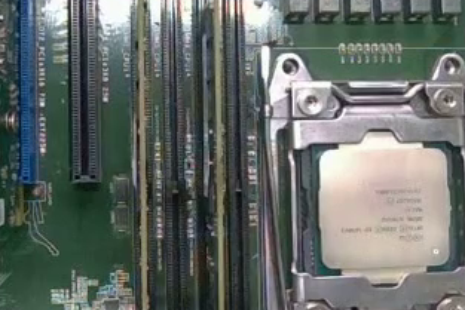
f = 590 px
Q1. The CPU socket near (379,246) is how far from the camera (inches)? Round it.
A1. 7 in

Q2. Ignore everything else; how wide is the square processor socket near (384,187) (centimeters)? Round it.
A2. 4 cm

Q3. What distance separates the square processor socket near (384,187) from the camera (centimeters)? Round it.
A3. 19 cm

